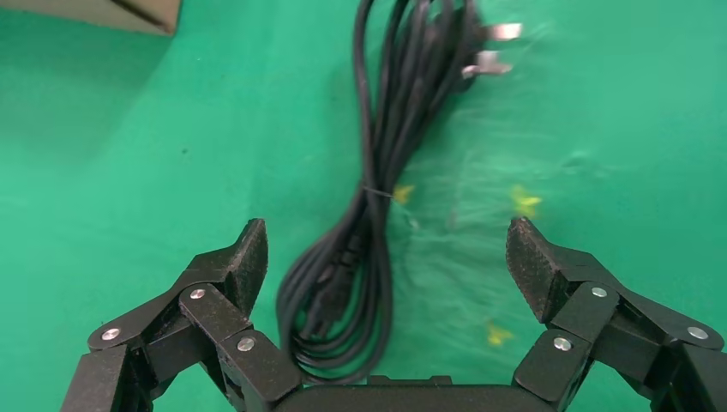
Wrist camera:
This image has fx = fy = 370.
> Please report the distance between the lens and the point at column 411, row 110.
Roughly 0.193 m from the viewpoint.
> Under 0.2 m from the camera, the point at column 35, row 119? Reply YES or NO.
NO.
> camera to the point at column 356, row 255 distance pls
Depth: 0.209 m.
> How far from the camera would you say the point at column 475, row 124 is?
0.200 m.
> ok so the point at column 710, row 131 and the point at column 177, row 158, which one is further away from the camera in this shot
The point at column 177, row 158, it's more distant.
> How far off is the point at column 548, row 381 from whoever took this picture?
The camera is 0.076 m from the point at column 548, row 381.
